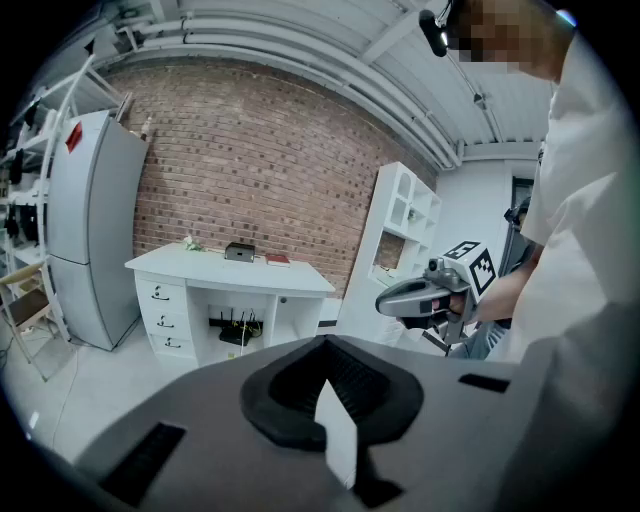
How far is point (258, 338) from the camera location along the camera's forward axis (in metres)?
1.267

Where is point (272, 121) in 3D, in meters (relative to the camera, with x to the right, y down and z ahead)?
(-0.420, -1.165, 0.990)

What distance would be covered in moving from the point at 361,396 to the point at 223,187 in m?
1.392

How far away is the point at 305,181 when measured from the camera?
1253mm

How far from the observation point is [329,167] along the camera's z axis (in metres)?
1.300

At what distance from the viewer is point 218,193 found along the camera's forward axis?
1005 millimetres

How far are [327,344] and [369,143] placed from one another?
1.906m

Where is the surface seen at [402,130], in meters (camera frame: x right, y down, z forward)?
(1.011, -1.604, 1.423)

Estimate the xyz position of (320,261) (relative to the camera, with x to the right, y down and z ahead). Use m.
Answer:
(-0.014, 0.036, 1.519)

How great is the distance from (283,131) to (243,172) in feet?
1.642

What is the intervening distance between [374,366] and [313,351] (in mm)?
41

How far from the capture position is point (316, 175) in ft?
4.177

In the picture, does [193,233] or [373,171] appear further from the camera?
[373,171]

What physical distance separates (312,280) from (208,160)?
124.0 centimetres

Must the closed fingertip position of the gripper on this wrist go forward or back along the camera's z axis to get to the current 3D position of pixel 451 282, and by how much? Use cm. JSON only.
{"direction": "forward", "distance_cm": 7.1}

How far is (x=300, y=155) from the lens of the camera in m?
1.170

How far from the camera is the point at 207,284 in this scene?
0.625 meters

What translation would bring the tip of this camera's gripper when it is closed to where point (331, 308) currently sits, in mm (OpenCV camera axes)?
(107, 549, 1633)

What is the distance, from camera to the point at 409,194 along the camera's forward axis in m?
1.350

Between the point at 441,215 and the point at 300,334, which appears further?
the point at 441,215

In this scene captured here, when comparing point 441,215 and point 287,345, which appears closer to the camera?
point 287,345

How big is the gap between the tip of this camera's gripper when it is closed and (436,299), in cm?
17.1

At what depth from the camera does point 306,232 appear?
1384 millimetres

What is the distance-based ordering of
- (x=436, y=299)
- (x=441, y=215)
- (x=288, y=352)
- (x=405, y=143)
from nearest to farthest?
(x=288, y=352), (x=436, y=299), (x=405, y=143), (x=441, y=215)

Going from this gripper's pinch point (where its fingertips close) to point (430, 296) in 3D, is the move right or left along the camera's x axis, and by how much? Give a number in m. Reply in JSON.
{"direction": "right", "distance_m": 0.145}

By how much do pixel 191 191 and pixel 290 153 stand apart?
0.872 metres

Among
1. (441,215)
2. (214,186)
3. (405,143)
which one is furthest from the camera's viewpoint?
(441,215)
